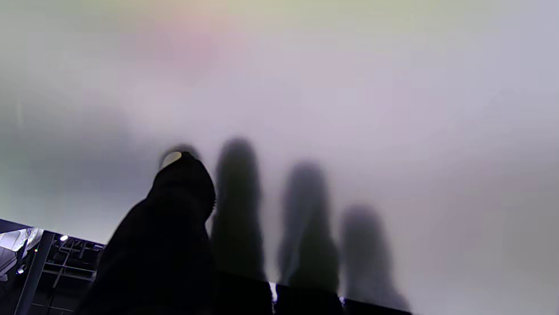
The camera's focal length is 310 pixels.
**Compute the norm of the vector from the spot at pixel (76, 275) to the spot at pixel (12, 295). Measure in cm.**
86 cm

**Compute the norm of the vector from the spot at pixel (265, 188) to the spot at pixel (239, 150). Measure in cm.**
2 cm

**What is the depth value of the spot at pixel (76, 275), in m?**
4.27 m

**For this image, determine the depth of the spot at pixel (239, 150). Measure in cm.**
12 cm

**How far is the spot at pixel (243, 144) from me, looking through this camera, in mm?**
120 mm

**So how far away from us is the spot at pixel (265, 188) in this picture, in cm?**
12 cm

